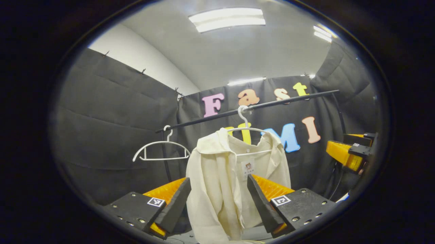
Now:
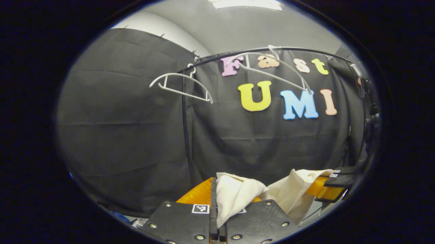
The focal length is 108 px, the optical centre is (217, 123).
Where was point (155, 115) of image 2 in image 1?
[143, 162]
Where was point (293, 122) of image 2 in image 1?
hidden
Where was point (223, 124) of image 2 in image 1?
hidden
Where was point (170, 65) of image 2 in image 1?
[153, 110]
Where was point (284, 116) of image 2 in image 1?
hidden
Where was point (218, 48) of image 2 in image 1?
[202, 80]
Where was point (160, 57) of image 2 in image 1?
[143, 100]
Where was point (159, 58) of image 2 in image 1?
[142, 101]
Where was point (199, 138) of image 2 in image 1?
hidden
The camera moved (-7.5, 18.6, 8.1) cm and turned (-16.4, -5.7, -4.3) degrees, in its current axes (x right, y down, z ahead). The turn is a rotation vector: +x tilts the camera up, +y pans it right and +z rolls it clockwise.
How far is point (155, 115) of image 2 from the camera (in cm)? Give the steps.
Match in image 1: (143, 162)
Lens distortion: too large to triangulate
Depth ≈ 76.9 cm
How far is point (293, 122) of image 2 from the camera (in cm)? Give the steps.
Match in image 1: hidden, so can't triangulate
Depth ≈ 78.8 cm
